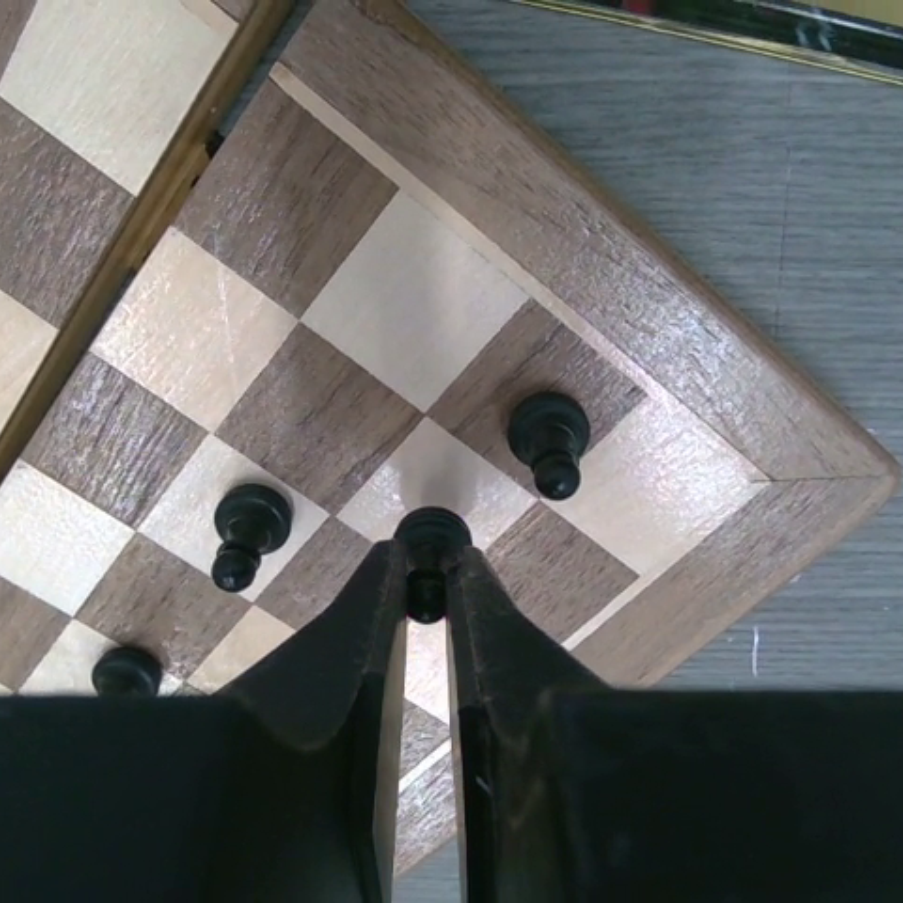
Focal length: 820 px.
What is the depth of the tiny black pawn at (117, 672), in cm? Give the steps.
True span ≈ 1.6 cm
Endpoints: (93, 672), (160, 672)
Span in pixels = 160 − 93 = 67 px
Depth = focal length × true span ÷ span in pixels = 820 × 1.6 ÷ 67 = 19.6 cm
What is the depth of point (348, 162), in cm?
13.7
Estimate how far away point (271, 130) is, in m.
0.135
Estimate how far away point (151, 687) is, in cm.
18.9
